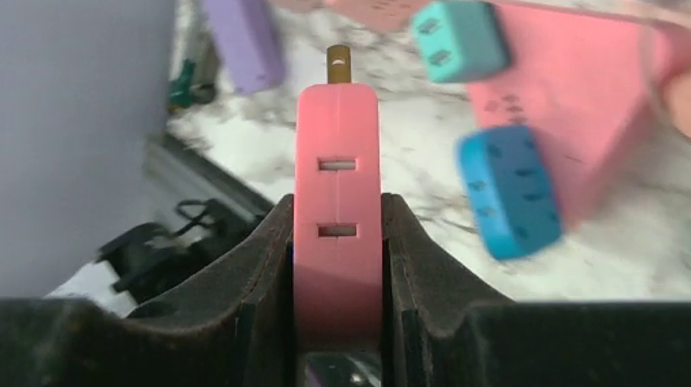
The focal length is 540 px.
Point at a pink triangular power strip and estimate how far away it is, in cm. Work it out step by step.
Location: (574, 86)
Endpoints: (472, 104), (649, 128)
Apparent span = √((649 − 472)² + (128 − 104)²) = 179 px
Physical span ≈ 9.5 cm
Distance = focal length × physical span / apparent span = 540 × 9.5 / 179 = 28.7 cm
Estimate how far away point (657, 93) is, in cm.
22.9
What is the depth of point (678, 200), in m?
0.29
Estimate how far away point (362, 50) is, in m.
0.45
